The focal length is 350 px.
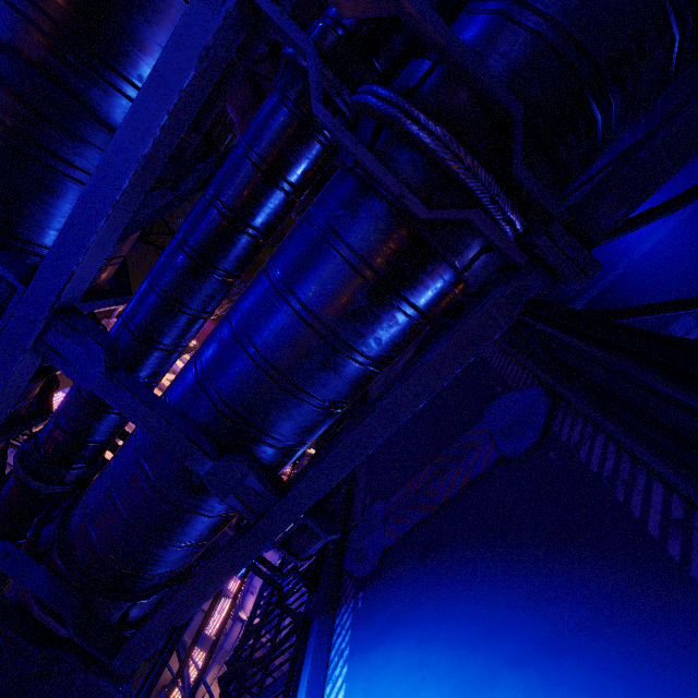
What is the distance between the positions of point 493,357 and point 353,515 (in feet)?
10.2

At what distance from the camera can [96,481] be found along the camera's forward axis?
3.36 meters

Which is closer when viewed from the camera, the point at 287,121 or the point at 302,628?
the point at 287,121

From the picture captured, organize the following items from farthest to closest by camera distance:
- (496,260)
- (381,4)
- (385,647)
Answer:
(385,647) > (496,260) > (381,4)

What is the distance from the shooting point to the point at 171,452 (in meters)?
2.43

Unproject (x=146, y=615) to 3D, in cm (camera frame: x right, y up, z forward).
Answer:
(-212, -279, 365)

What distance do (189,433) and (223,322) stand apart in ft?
2.91

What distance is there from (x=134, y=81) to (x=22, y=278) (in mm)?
1530

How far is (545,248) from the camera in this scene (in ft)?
5.88

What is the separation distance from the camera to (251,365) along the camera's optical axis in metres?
2.54

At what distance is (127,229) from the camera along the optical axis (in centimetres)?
275

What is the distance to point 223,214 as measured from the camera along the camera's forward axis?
298 centimetres

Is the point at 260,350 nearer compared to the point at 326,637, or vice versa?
the point at 260,350

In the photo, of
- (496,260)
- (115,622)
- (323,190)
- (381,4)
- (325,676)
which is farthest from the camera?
(115,622)

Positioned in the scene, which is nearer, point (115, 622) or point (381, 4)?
point (381, 4)

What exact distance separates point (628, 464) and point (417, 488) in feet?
7.58

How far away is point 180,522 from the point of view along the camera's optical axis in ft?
9.95

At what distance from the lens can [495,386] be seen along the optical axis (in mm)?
4508

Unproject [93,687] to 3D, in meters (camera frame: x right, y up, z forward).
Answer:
(-2.28, -3.02, 3.12)

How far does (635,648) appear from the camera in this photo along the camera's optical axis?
1.70 meters

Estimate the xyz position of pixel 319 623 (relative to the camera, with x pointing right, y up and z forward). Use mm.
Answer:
(-313, -2863, 3643)

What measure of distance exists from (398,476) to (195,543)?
2.65m

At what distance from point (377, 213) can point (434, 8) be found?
1823 millimetres
